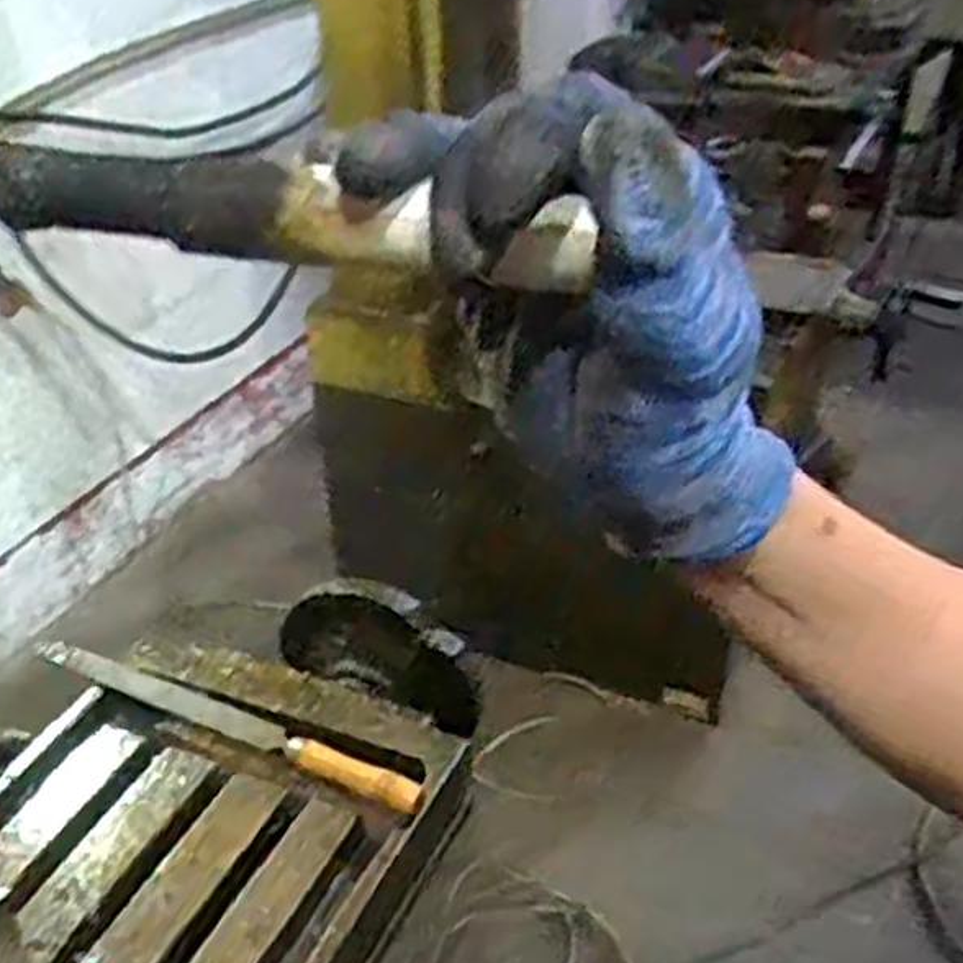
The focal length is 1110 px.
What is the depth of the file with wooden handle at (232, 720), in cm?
65.3
